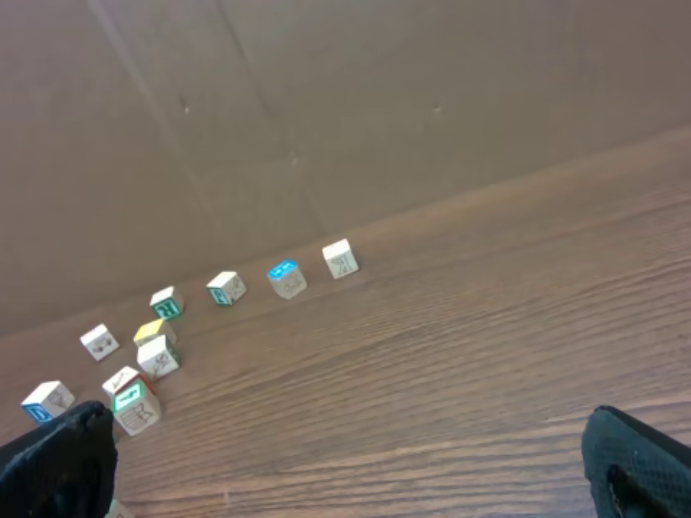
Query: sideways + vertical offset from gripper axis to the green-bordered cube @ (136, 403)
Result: left by 19.9 cm, then down by 21.6 cm
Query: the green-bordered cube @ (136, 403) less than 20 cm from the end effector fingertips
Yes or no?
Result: no
